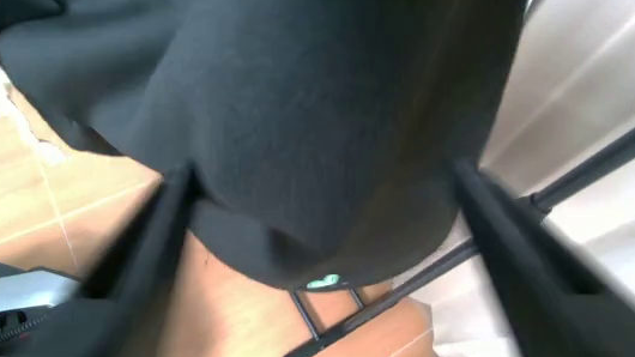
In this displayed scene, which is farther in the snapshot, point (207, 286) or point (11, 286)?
point (207, 286)

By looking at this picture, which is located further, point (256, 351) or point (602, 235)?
point (256, 351)

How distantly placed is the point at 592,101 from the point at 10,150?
1.482 m

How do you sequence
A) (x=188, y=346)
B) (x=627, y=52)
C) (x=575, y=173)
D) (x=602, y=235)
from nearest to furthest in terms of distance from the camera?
(x=575, y=173) < (x=627, y=52) < (x=602, y=235) < (x=188, y=346)

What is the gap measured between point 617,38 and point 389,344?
900mm

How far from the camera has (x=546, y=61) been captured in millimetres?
585

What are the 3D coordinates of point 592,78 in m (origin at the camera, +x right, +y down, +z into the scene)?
(0.385, -0.140, 0.567)

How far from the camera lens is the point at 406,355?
1.109 m

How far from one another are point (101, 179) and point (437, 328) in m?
1.114

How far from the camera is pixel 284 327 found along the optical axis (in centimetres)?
107.9

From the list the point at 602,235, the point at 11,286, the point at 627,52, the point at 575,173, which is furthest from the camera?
the point at 11,286

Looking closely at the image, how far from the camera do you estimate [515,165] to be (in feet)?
2.293

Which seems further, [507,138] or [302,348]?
[302,348]

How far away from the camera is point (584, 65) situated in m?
0.579

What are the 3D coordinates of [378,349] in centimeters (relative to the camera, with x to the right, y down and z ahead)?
(17.2, 48.7, 110.0)

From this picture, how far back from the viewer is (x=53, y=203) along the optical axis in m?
1.116

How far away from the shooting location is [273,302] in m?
1.108

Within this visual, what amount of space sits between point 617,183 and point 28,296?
1.059 metres

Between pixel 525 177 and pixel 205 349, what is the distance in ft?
2.837

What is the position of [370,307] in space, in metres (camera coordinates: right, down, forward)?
(0.138, 0.335, 1.009)

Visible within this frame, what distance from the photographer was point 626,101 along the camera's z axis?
0.490m

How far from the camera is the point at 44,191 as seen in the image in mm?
1129

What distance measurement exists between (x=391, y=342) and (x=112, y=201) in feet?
3.074
